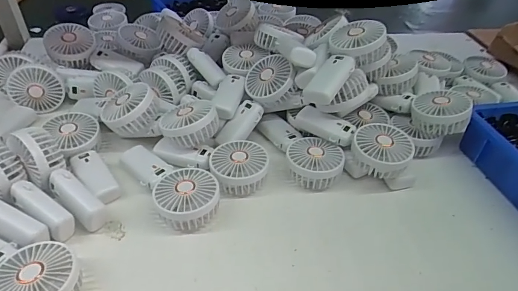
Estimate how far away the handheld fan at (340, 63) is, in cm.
59.5
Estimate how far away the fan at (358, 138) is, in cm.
59.2
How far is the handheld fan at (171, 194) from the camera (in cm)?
54.7
